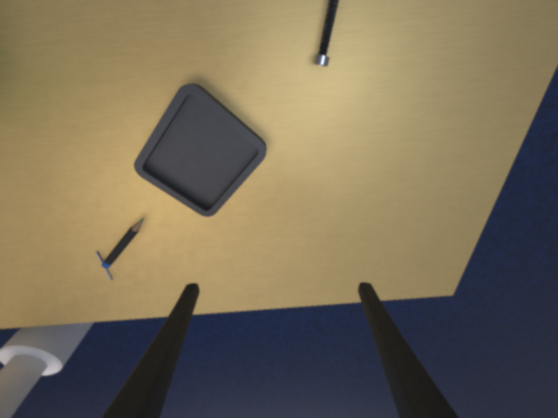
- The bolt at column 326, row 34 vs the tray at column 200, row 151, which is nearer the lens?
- Looks like the bolt.
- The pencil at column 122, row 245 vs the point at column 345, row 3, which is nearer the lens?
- Looks like the point at column 345, row 3.
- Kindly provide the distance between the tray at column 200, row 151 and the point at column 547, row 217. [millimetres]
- It comes to 1685 mm.
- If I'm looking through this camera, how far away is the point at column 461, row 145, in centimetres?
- Estimated at 23.4 cm.
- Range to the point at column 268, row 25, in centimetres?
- It's 18.1 cm away.
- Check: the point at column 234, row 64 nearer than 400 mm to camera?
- Yep
